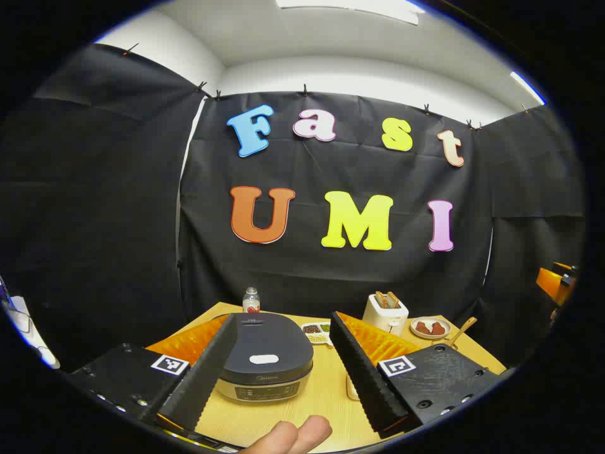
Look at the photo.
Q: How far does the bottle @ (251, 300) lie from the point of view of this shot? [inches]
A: About 24.4 in
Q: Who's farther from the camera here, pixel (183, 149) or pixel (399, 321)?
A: Pixel (183, 149)
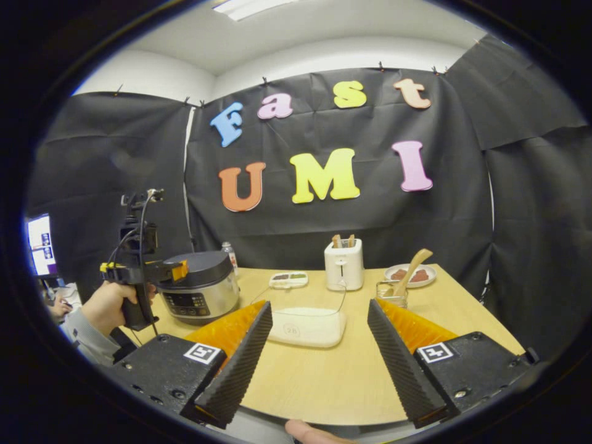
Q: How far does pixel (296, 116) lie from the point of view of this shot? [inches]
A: About 39.8 in
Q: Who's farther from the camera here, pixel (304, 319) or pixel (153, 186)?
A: Pixel (153, 186)
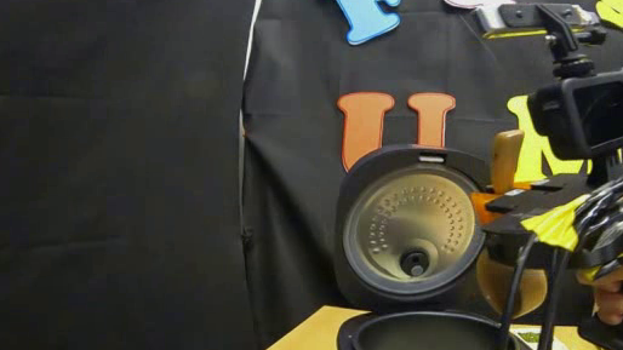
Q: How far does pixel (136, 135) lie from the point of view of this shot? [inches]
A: About 32.9 in
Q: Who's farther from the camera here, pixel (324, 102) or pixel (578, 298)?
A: Pixel (324, 102)
